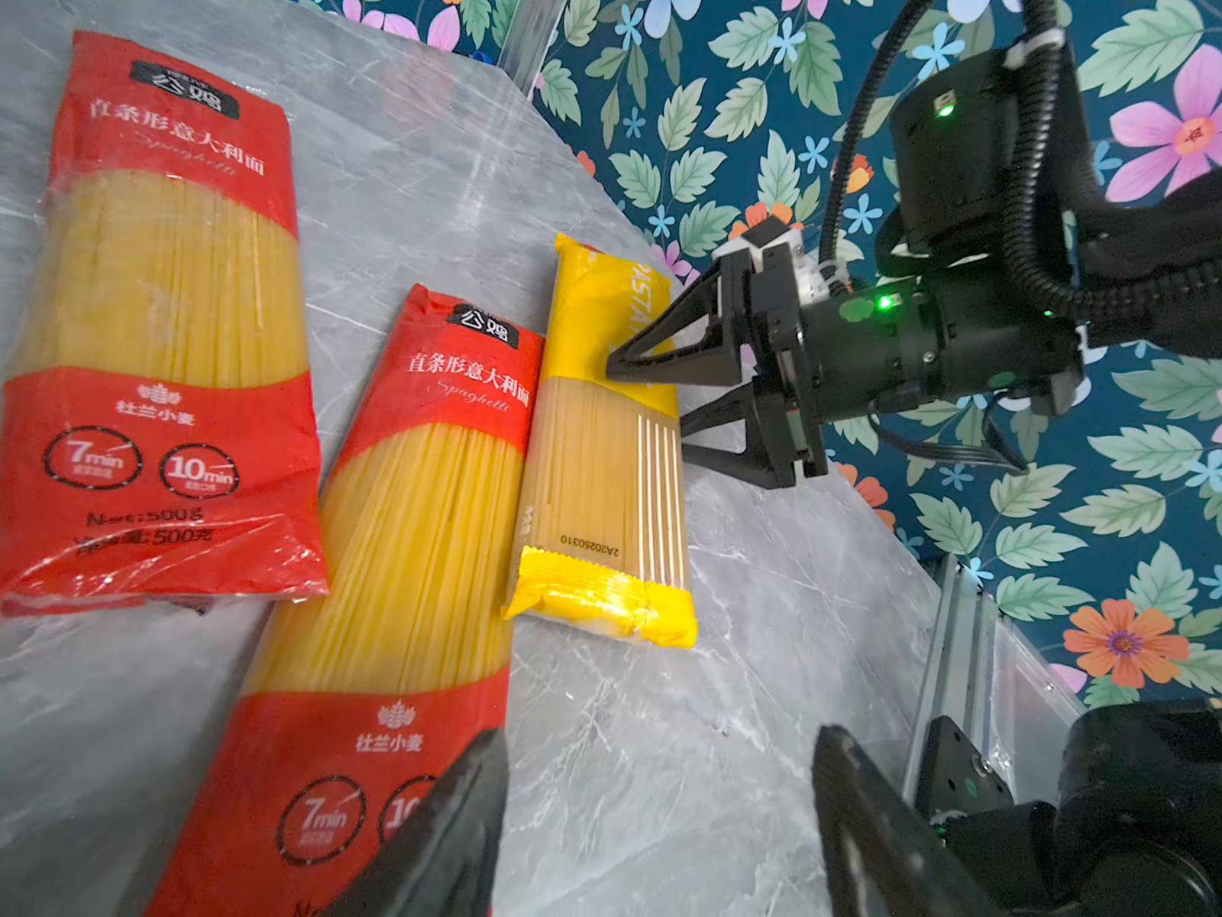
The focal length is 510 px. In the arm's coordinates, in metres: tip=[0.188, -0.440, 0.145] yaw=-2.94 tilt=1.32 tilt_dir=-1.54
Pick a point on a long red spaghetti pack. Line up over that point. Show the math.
Long red spaghetti pack: pixel (377, 679)
Spot straight below the gripper: (442, 886)
Offset right in the image ~ -0.043 m
Offset up in the image ~ 0.045 m
Image right, in the arm's axes = (cos(yaw), sin(yaw)) = (cos(-2.94), sin(-2.94)) = (-0.980, -0.200)
Image up, in the arm's axes = (-sin(yaw), cos(yaw)) = (0.200, -0.980)
Move = offset right * image right + offset up * image up = -0.043 * (-0.980, -0.200) + 0.045 * (0.200, -0.980) = (0.051, -0.036) m
Goal = tip + move = (0.188, -0.440) + (0.051, -0.036) = (0.239, -0.476) m
Length of the move = sqrt(0.051**2 + (-0.036)**2) = 0.062 m
Already lined up (within 0.02 m)? 0.062 >= 0.02, so no
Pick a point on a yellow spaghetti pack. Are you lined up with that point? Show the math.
Yellow spaghetti pack: pixel (601, 565)
Spot straight below the gripper: (442, 886)
Offset right in the image ~ 0.024 m
Offset up in the image ~ 0.101 m
Image right, in the arm's axes = (cos(yaw), sin(yaw)) = (cos(-2.94), sin(-2.94)) = (-0.980, -0.200)
Image up, in the arm's axes = (-sin(yaw), cos(yaw)) = (0.200, -0.980)
Move = offset right * image right + offset up * image up = 0.024 * (-0.980, -0.200) + 0.101 * (0.200, -0.980) = (-0.003, -0.104) m
Goal = tip + move = (0.188, -0.440) + (-0.003, -0.104) = (0.185, -0.544) m
Length of the move = sqrt((-0.003)**2 + (-0.104)**2) = 0.104 m
Lined up (within 0.02 m)? 0.104 >= 0.02, so no
